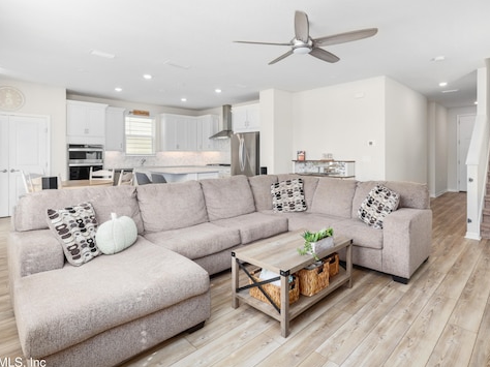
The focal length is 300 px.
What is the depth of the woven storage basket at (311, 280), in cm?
232.6
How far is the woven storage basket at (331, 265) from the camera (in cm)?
264.8
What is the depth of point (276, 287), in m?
2.22
